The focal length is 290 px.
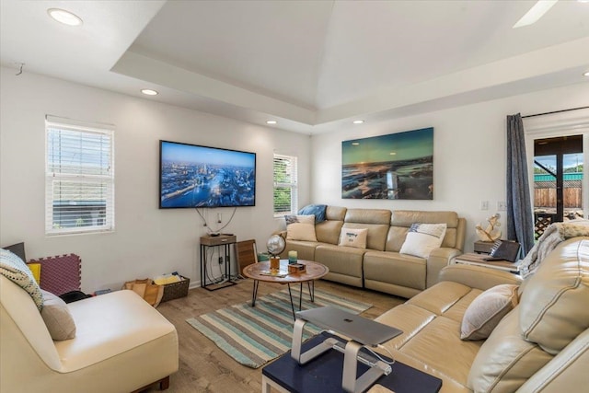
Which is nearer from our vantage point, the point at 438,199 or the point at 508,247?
the point at 508,247

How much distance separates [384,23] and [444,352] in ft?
9.28

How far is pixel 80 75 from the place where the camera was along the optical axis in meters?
2.78

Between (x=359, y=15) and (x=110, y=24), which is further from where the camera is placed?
(x=359, y=15)

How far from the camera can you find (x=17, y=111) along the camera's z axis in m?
2.63

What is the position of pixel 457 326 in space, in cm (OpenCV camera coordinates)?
(99, 78, 173)

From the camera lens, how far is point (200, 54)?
299 centimetres

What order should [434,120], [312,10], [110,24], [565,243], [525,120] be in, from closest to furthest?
[565,243]
[110,24]
[312,10]
[525,120]
[434,120]

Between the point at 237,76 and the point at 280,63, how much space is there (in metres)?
0.53

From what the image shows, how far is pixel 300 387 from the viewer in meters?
1.04

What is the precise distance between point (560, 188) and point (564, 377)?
3.49 metres

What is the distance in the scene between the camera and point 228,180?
4.22m

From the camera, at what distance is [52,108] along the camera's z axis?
282 cm

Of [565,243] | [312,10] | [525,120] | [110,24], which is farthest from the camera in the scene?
[525,120]

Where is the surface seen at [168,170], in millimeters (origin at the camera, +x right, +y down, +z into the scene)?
(-1581, -324, 3607)

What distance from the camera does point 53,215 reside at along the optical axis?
2.87m

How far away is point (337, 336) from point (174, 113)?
3.38 meters

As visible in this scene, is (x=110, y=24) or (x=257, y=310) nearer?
(x=110, y=24)

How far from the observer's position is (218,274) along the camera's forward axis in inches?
163

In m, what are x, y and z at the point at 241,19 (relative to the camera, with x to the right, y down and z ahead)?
(-0.49, -1.64, 2.67)

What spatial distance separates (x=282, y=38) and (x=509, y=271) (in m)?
3.12

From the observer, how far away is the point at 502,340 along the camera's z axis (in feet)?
3.39

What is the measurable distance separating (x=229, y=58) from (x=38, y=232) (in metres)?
2.57
